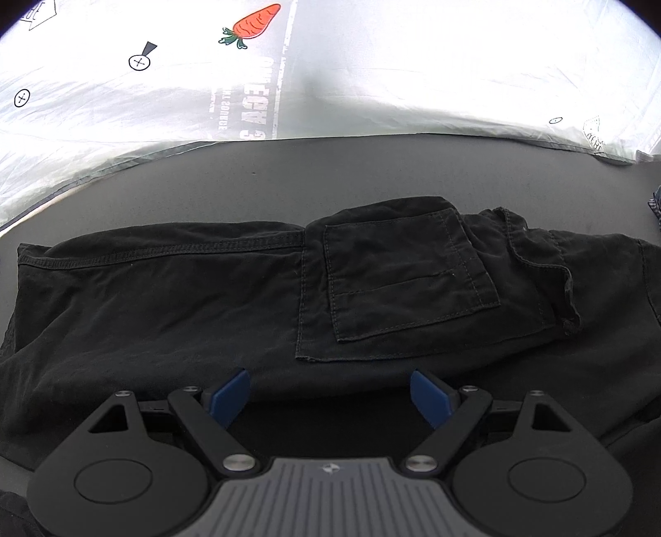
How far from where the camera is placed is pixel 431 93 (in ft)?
0.993

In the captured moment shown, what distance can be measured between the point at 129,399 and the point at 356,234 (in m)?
0.181

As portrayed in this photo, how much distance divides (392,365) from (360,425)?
41mm

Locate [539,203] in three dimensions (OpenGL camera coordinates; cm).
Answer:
(25.1, 11.7, -29.0)

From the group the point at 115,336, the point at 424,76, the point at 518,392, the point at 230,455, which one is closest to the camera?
the point at 230,455

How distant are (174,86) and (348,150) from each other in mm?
226

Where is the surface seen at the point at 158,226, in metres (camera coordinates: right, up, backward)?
(-0.155, 0.067, -0.239)

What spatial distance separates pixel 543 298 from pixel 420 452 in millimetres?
175

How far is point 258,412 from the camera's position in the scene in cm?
17.7

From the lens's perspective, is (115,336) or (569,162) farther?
(569,162)

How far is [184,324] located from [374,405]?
0.480ft

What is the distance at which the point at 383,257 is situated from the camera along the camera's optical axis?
0.210 meters

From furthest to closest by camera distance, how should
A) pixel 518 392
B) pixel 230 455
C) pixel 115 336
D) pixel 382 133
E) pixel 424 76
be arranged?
pixel 382 133
pixel 424 76
pixel 115 336
pixel 518 392
pixel 230 455

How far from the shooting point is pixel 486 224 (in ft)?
0.678

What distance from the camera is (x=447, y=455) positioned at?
62 mm

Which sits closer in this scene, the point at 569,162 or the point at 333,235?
the point at 333,235

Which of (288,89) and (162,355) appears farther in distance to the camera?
(288,89)

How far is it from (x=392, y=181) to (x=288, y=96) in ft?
0.538

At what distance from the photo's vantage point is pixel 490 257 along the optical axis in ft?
0.614

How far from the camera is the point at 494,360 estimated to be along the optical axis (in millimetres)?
170

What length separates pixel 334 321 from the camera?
192 mm

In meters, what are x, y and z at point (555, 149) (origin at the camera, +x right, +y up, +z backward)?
(0.382, 0.256, -0.366)

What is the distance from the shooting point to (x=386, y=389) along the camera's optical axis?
0.180 meters
